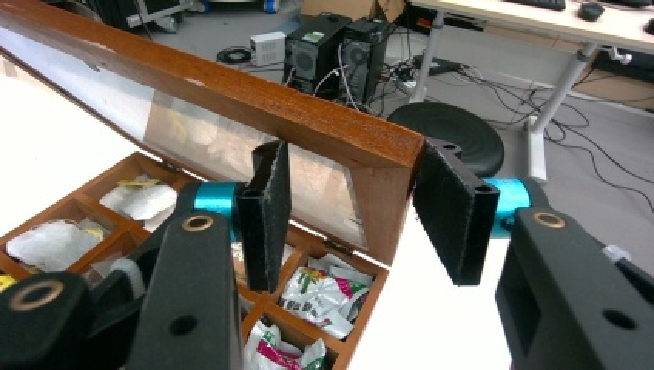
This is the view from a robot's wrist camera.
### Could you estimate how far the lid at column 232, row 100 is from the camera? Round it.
13 centimetres

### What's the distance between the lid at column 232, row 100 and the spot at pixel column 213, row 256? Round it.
8 centimetres

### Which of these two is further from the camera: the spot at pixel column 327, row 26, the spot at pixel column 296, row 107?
the spot at pixel column 327, row 26

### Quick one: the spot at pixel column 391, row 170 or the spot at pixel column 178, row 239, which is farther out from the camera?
the spot at pixel column 391, row 170

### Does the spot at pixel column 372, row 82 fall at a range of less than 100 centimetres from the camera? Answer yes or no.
no

